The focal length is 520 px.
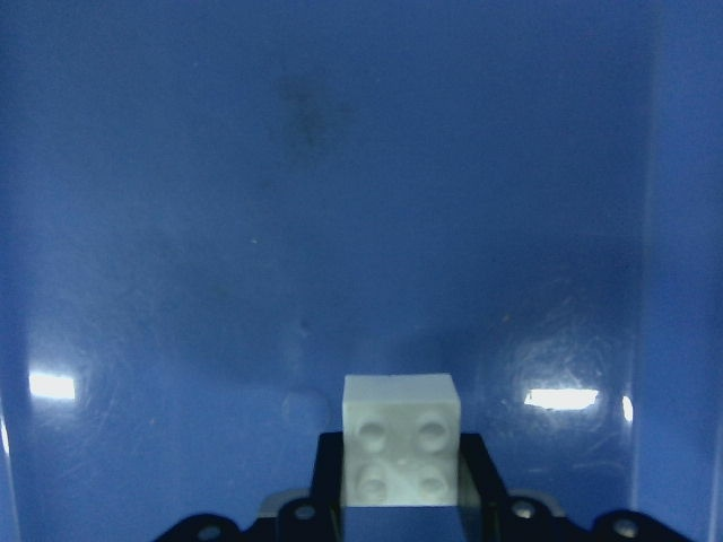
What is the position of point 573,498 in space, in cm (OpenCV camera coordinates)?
(7.2, 7.7, 18.0)

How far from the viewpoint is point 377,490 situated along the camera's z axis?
0.138m

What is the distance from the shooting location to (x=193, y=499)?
18.6 cm

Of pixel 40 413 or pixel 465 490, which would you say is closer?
pixel 465 490

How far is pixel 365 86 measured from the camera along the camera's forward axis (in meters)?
0.164

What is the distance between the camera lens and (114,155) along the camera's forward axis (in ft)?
0.558

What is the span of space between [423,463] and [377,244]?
0.068m

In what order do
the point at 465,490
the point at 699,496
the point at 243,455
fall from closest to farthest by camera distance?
the point at 465,490 < the point at 699,496 < the point at 243,455

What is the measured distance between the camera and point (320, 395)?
0.584 feet

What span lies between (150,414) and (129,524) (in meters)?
0.043

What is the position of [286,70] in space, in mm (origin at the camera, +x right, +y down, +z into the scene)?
(-24, -64, 164)

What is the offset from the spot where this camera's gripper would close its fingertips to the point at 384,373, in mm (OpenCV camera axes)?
(-6, -24, 15)

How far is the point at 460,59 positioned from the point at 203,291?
4.37 inches

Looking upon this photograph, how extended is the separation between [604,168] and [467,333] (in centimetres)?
6.8

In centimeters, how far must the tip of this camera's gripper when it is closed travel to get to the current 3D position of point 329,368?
3.9

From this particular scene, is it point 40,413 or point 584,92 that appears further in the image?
point 40,413

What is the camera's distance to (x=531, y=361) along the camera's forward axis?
174 millimetres

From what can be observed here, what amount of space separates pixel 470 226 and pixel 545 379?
0.057 meters

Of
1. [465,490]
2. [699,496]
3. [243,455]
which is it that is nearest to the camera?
[465,490]

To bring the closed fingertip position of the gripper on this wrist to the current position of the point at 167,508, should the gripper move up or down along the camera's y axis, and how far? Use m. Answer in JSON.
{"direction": "down", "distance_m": 0.027}

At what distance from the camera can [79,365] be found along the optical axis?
18.0 centimetres

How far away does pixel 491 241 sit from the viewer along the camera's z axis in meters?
0.168

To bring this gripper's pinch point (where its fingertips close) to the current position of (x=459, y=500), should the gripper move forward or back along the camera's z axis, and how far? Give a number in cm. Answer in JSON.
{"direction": "back", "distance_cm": 2.4}

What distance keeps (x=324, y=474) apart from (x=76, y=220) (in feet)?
0.388

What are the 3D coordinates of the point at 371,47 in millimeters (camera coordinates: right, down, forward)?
(2, -70, 162)

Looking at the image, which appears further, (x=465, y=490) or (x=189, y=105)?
(x=189, y=105)

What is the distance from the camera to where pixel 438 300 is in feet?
0.563
